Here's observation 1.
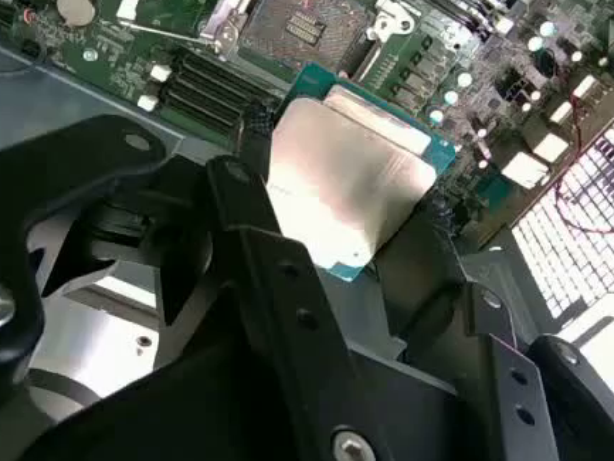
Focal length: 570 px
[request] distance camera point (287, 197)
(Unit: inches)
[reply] I'd estimate 5.8in.
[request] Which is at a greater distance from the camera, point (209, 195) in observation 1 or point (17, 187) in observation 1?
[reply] The more distant is point (209, 195) in observation 1.
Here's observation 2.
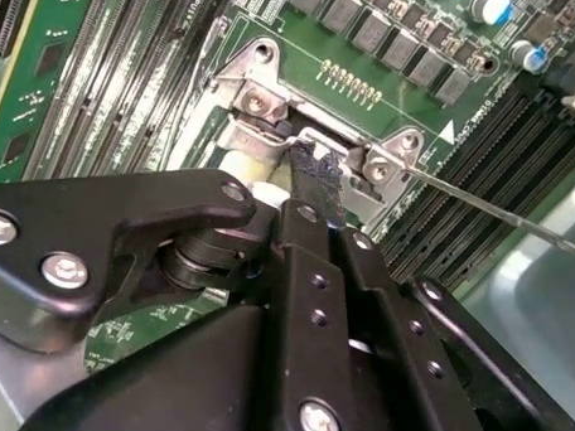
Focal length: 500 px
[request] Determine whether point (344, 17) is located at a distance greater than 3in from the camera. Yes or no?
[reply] yes
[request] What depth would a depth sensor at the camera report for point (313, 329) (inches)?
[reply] 3.1in or so.
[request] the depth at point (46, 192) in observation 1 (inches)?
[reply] Point (46, 192) in observation 1 sits about 3.2in away.
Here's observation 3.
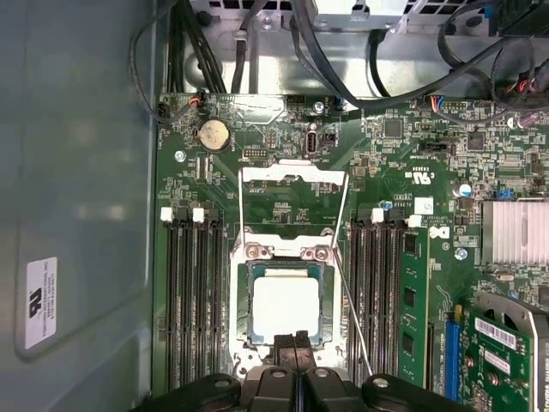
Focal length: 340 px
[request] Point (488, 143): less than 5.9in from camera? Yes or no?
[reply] no
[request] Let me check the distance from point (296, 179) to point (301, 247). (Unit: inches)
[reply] About 1.8in apart.
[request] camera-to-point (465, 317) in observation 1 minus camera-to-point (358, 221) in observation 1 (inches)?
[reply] Estimated -1.5in.
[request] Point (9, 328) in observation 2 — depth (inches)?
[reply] Depth: 2.6in.
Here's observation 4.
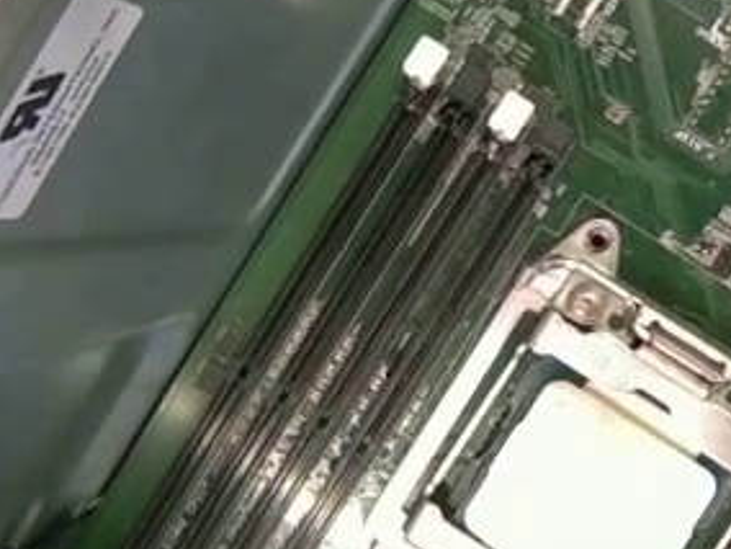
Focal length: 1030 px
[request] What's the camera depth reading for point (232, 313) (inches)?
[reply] Approximately 9.2in.
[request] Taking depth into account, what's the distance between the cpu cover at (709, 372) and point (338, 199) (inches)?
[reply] I get 3.4in.
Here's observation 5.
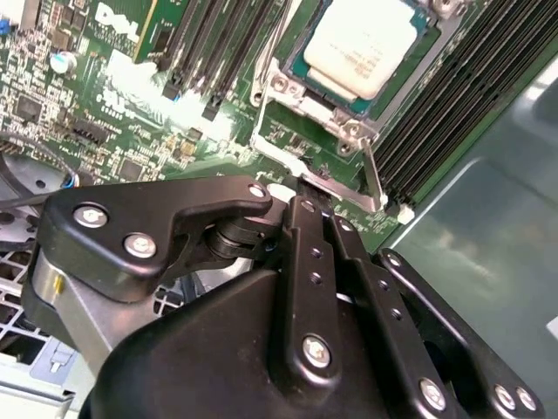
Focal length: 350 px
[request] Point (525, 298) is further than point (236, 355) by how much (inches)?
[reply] Point (525, 298) is farther by 3.0in.
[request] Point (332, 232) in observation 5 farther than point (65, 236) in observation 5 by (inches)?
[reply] Approximately 2.3in.
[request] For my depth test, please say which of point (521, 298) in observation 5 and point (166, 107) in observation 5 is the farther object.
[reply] That's point (166, 107) in observation 5.
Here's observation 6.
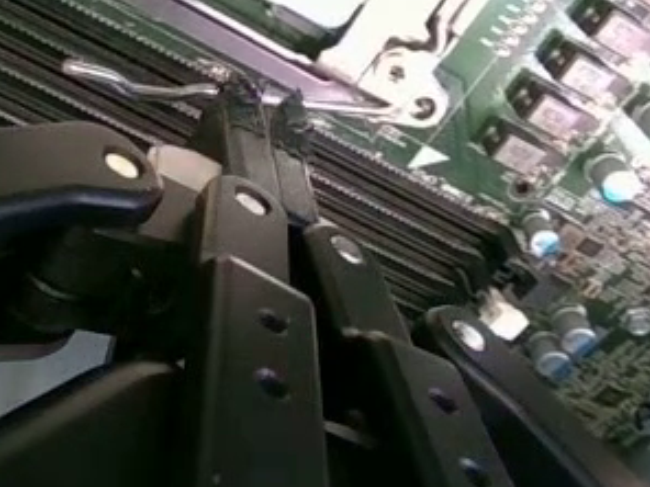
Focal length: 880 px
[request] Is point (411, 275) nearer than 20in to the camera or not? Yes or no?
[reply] yes
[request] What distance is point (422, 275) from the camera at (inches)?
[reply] Point (422, 275) sits about 8.3in away.
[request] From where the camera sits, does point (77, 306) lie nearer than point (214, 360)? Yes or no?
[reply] no
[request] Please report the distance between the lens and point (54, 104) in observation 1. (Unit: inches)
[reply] Roughly 11.7in from the viewpoint.
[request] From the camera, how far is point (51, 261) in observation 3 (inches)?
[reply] Depth: 5.0in.
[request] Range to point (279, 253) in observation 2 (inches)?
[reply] The depth is 4.0in.
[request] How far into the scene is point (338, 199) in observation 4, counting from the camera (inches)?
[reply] Somewhere near 8.8in.
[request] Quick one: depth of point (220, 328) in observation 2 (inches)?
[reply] Roughly 3.1in from the viewpoint.
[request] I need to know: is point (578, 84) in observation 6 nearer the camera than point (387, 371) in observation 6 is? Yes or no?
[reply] no
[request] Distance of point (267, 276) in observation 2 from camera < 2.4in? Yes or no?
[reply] no
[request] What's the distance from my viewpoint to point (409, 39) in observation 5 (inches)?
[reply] I'd estimate 6.3in.
